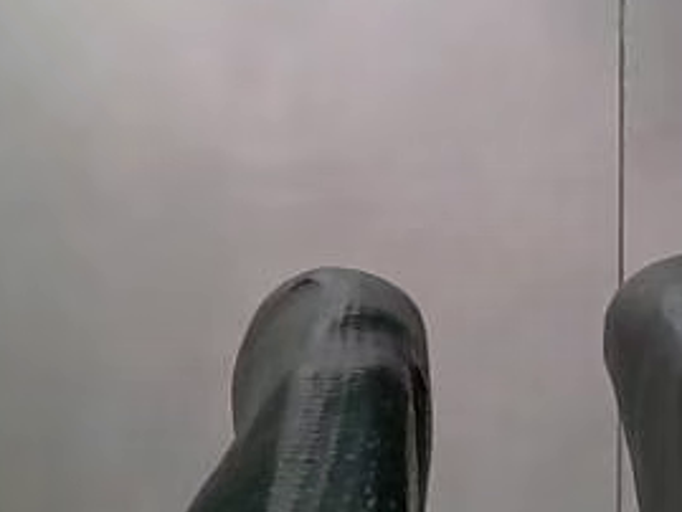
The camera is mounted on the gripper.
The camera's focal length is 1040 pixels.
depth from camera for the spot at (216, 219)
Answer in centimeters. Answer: About 67.9 cm.
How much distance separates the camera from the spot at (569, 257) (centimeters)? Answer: About 61.1 cm.
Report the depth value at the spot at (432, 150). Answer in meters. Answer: About 0.633 m.
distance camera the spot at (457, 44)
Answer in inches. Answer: About 24.7 in.
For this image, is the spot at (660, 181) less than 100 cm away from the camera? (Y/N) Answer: Y.
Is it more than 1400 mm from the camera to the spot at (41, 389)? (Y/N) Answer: N.
